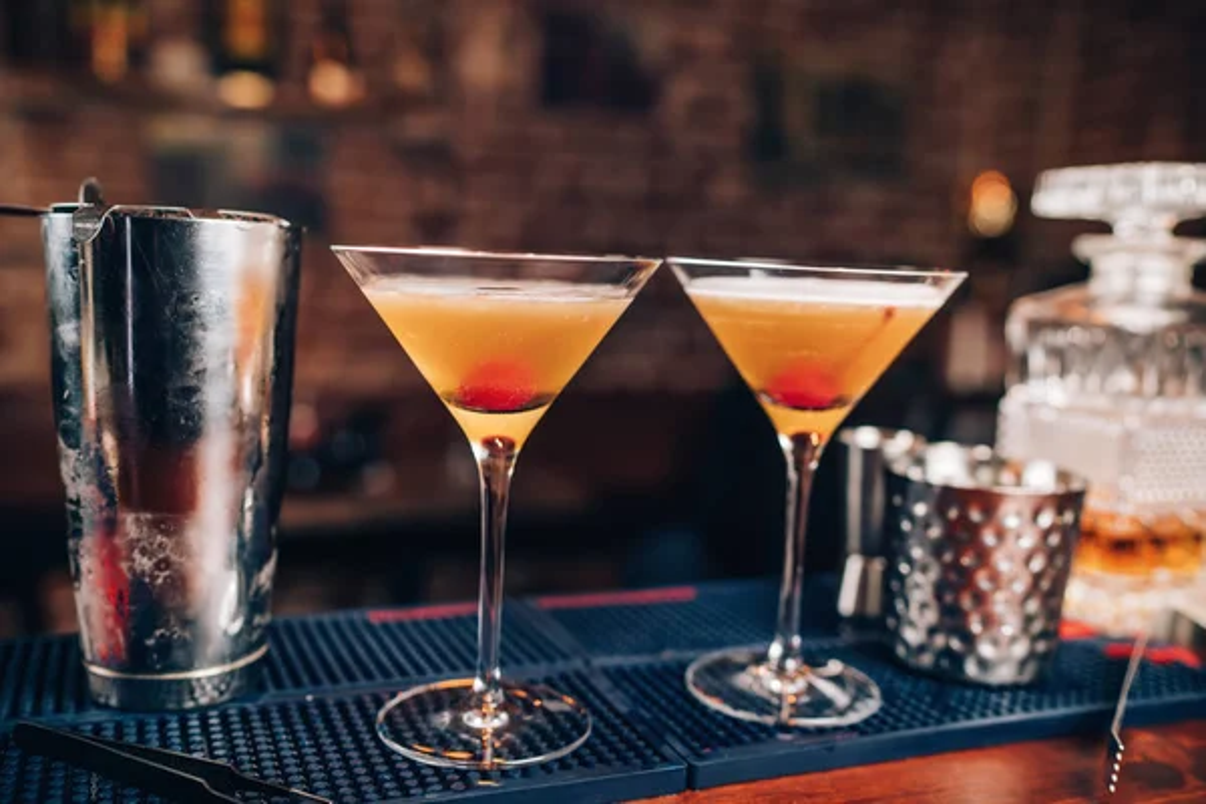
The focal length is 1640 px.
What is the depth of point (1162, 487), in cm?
75.8
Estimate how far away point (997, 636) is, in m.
0.603
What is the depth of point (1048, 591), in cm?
60.9
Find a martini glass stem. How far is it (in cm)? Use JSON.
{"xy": [491, 577], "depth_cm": 56.1}
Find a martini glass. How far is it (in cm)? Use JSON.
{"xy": [497, 411], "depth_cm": 57.0}
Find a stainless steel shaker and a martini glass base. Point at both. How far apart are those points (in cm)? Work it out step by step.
Stainless steel shaker: pixel (171, 437), depth ≈ 53.6 cm
Martini glass base: pixel (479, 730), depth ≈ 54.2 cm
Gap in the image plane ≈ 14.0 cm
Depth gap = 54.2 - 53.6 = 0.6 cm
Distance = sqrt(gap in the image plane^2 + depth gap^2) = sqrt(14.0^2 + 0.6^2) = 14.0 cm
